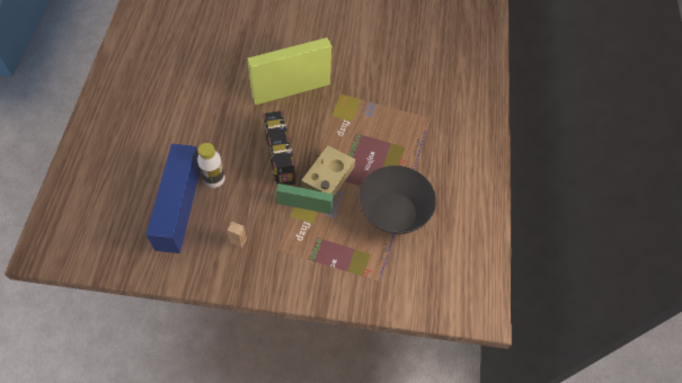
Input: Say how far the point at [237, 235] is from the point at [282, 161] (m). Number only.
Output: 0.175
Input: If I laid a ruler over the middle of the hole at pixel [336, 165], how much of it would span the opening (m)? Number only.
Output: 0.031
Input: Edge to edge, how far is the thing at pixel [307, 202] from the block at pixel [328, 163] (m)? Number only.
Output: 0.008
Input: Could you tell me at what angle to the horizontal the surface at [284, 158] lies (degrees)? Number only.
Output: 0
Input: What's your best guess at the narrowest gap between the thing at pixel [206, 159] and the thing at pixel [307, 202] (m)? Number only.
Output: 0.121
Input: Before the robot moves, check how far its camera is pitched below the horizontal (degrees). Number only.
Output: 58
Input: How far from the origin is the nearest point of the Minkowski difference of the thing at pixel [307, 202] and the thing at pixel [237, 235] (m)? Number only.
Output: 0.099
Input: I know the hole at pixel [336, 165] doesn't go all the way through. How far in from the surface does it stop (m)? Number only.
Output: 0.014
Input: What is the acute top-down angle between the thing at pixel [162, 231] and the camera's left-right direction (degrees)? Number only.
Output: 85
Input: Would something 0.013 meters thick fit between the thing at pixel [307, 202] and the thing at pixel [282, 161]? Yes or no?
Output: yes
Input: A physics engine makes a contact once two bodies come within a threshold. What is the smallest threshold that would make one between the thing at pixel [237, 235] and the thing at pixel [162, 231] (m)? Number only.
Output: 0.092
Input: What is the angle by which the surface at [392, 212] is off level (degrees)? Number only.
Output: 0
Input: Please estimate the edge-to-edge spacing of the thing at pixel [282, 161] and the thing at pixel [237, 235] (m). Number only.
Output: 0.132
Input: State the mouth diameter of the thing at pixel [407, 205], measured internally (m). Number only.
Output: 0.148
